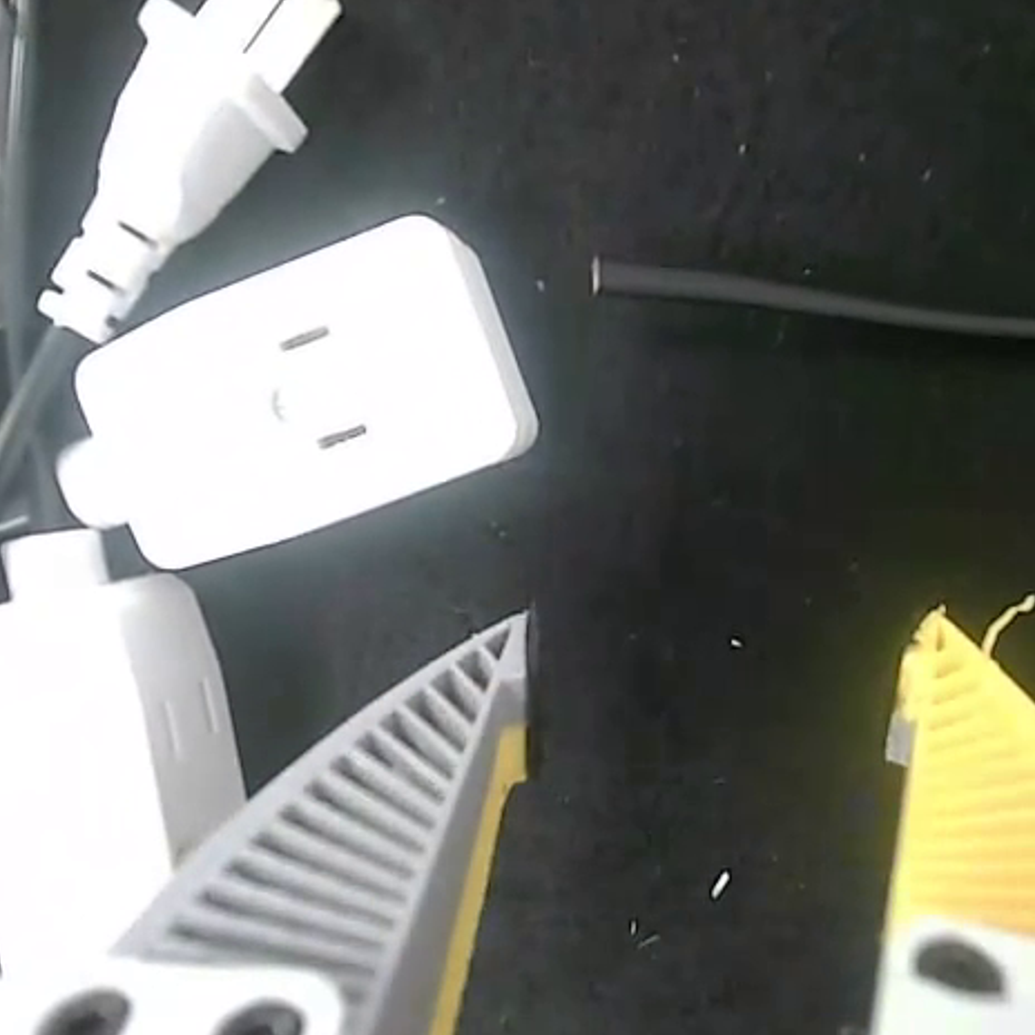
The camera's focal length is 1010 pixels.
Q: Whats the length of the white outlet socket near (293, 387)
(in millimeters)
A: Around 56 mm.
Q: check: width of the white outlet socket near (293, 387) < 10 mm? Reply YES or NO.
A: NO.
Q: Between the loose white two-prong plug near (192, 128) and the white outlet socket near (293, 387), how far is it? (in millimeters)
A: Around 33 mm.
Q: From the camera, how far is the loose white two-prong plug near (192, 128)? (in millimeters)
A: Around 121 mm.
